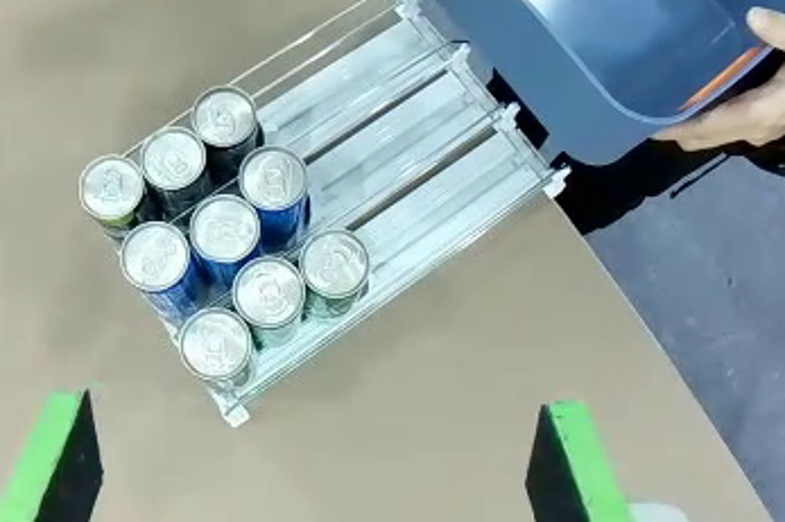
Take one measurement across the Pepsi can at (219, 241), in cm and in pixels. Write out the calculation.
True span ≈ 4.8 cm
Edge pixels: (193, 241), (259, 241)
Span in the image = 259 − 193 = 66 px
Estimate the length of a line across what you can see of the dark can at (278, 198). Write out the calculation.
True span ≈ 4.5 cm
Edge pixels: (245, 198), (306, 198)
Span in the image = 306 − 245 = 61 px
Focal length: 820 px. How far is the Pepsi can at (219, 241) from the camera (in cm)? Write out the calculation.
Depth = focal length × true span / span in the image = 820 × 4.8 / 66 = 59.6 cm
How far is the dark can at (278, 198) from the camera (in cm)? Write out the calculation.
Depth = focal length × true span / span in the image = 820 × 4.5 / 61 = 60.5 cm
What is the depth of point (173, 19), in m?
0.802
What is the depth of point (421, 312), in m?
0.714
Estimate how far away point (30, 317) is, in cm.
71.1
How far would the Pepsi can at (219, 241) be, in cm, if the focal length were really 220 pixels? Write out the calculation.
Depth = focal length × true span / span in the image = 220 × 4.8 / 66 = 16.0 cm
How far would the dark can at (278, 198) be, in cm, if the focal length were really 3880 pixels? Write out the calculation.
Depth = focal length × true span / span in the image = 3880 × 4.5 / 61 = 286.2 cm
